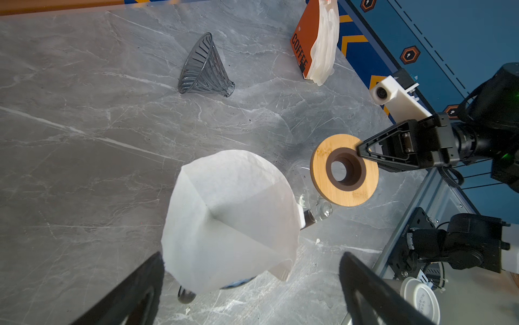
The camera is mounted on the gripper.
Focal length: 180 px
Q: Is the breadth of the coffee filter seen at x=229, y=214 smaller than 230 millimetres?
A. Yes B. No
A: A.
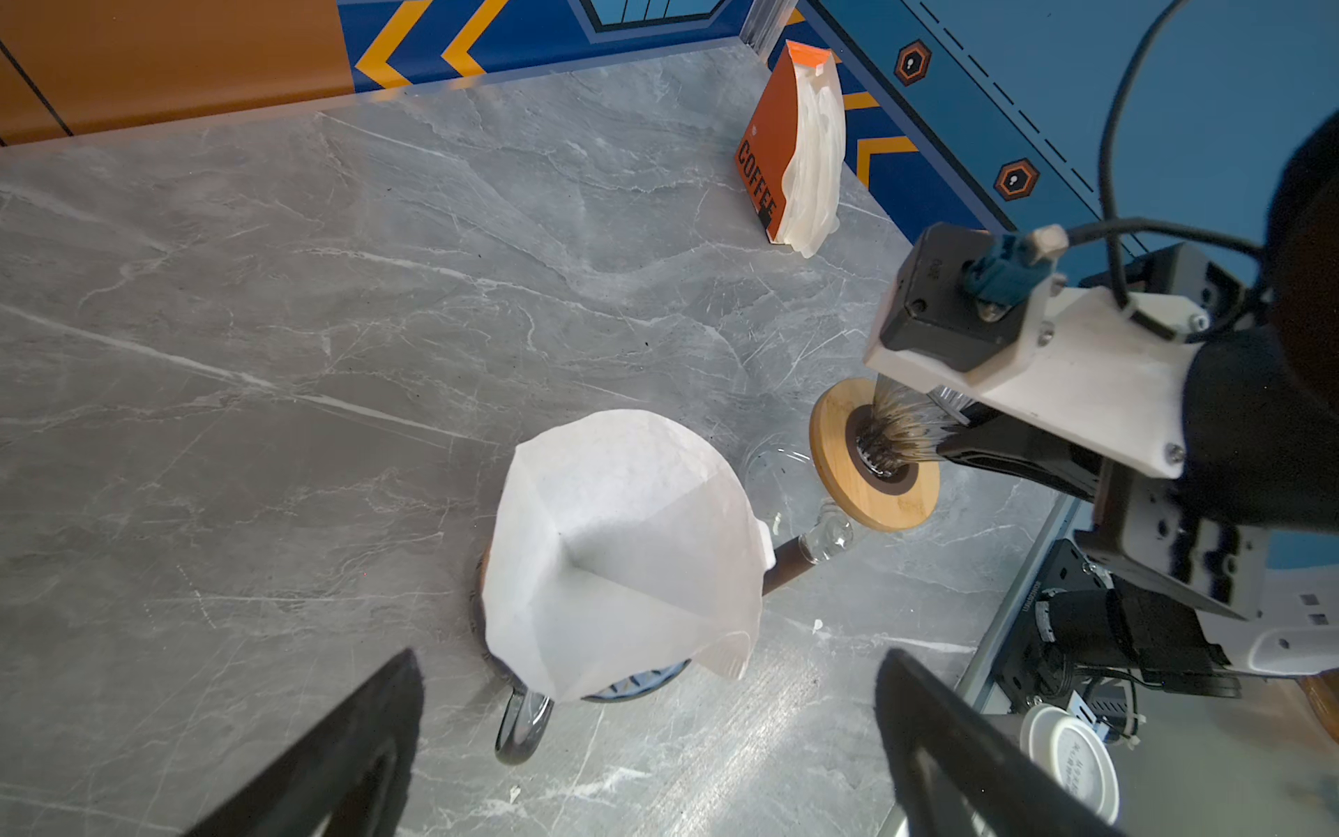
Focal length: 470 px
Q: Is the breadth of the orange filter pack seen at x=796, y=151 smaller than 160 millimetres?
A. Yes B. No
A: A.
